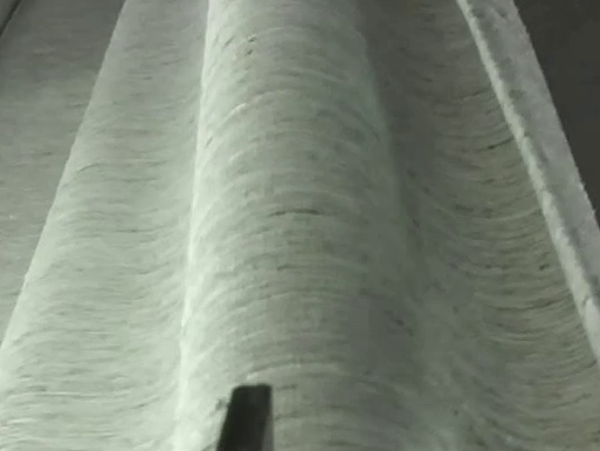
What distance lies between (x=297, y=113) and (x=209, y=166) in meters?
0.040

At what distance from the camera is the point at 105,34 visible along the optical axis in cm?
117.6

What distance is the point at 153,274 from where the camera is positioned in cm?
55.6

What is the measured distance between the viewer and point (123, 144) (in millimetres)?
670

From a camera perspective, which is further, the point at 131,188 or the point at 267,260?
the point at 131,188

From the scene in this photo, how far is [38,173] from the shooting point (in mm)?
910

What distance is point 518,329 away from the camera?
343mm

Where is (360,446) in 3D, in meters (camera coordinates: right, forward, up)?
(0.015, 0.212, -0.056)

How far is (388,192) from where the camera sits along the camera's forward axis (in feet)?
1.079

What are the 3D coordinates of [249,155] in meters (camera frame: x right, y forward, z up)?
(-0.018, 0.320, 0.025)

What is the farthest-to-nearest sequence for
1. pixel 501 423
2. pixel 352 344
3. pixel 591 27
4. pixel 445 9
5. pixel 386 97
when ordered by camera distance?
pixel 591 27 > pixel 445 9 > pixel 386 97 > pixel 501 423 > pixel 352 344

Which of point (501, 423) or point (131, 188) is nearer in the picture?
point (501, 423)

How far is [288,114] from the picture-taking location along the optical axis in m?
0.336

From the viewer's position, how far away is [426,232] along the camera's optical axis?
0.372 metres

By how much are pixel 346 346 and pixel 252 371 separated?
28 millimetres

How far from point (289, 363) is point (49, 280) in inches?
14.57

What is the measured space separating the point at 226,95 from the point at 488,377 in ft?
0.519

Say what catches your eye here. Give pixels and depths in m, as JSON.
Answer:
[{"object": "curtain", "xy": [308, 232], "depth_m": 0.281}]
